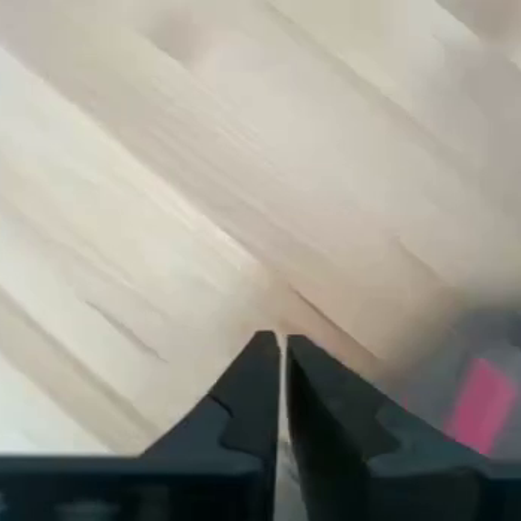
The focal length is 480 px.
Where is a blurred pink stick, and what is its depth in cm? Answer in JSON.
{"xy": [482, 403], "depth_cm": 21.7}
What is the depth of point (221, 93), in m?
0.22
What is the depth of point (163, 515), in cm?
3.5
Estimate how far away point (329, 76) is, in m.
0.22
